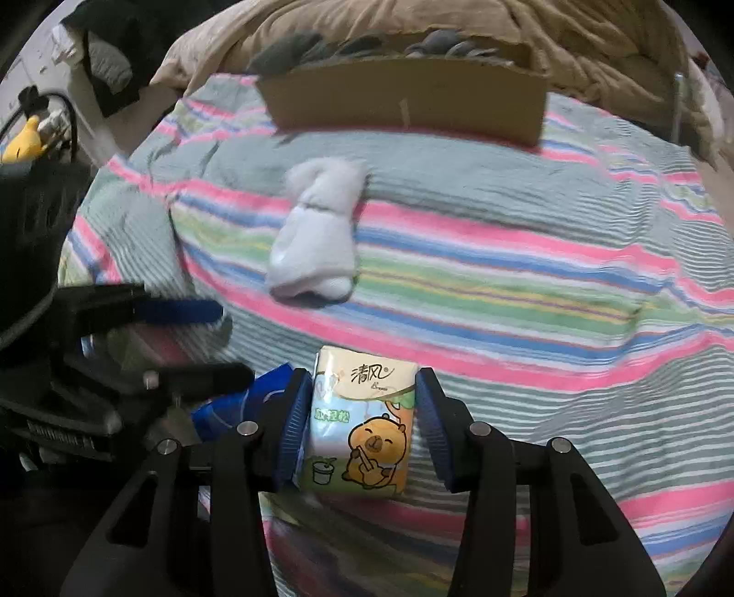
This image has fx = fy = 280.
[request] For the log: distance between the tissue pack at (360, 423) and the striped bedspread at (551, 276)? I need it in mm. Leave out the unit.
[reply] 127
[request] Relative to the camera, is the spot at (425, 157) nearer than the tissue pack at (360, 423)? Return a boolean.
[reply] false
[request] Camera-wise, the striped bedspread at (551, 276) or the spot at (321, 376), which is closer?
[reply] spot at (321, 376)
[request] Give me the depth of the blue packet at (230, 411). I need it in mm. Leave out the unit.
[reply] 135
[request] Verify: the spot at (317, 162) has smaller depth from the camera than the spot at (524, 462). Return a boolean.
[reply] false
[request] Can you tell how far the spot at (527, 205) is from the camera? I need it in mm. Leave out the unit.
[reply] 149
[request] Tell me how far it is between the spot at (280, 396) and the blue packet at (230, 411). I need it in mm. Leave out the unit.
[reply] 63
